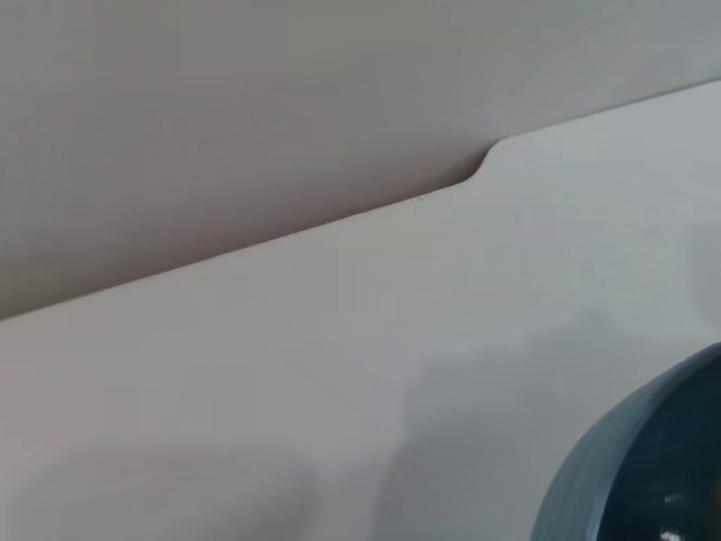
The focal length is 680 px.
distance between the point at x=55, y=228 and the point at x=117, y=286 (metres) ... 0.04
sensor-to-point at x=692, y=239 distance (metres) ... 0.41
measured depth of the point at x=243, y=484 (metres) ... 0.26
